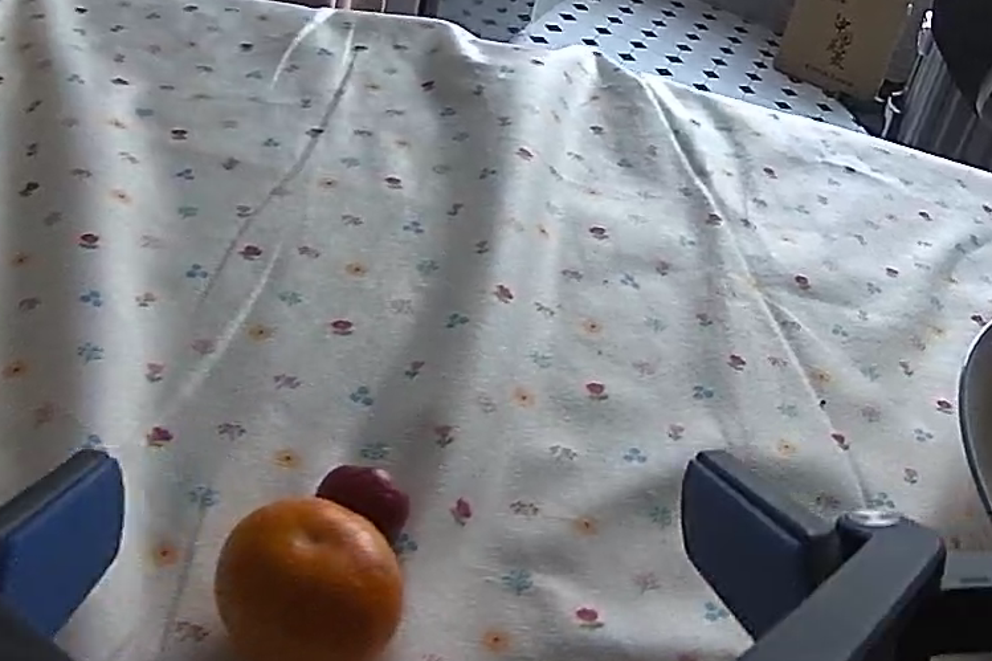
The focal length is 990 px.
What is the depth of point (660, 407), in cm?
31.3
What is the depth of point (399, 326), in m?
0.322
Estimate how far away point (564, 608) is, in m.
0.243
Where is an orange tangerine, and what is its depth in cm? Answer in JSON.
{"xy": [309, 586], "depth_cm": 20.2}
